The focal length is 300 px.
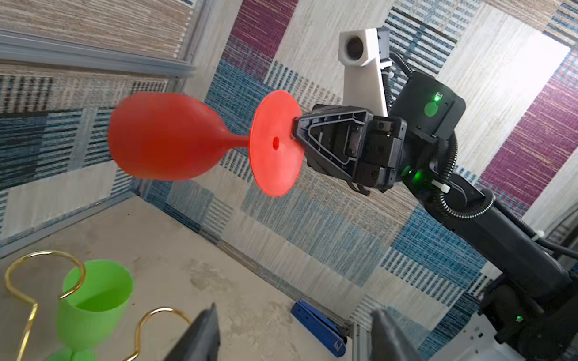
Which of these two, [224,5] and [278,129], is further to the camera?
[224,5]

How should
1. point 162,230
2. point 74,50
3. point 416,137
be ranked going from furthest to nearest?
1. point 162,230
2. point 74,50
3. point 416,137

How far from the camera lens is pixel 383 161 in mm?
275

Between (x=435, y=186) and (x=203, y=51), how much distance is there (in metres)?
0.672

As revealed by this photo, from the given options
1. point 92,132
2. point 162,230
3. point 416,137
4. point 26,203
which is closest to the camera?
point 416,137

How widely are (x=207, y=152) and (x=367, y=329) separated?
78.5cm

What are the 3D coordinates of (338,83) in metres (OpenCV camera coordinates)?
(0.119, -0.225, 0.708)

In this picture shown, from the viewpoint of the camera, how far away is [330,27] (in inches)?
26.70

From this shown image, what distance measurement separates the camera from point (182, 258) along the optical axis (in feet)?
2.472

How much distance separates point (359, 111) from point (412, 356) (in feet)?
0.734

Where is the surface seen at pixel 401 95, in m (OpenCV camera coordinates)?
(0.133, -0.095, 0.342)

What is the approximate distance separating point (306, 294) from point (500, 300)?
1.789 feet

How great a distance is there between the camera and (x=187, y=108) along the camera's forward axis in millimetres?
259

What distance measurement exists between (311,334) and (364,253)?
23.0cm

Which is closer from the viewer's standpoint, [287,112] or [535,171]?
[287,112]

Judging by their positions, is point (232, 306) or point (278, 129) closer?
point (278, 129)

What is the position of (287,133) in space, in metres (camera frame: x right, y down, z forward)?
(-0.002, -0.036, 0.234)

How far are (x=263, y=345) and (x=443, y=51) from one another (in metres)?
0.722

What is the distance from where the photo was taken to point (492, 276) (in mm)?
756

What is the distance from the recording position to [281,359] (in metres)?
0.660

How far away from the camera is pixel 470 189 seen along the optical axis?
353 millimetres

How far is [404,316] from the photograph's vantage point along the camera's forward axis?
837 millimetres

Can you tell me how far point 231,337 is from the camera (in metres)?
0.645
